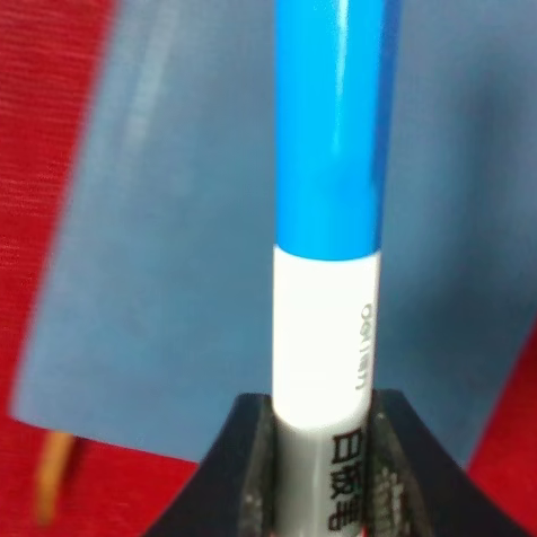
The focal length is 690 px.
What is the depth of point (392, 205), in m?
0.215
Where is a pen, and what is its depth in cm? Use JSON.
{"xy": [336, 44], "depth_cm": 8.3}
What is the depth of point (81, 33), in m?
0.206
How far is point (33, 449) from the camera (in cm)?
24.9
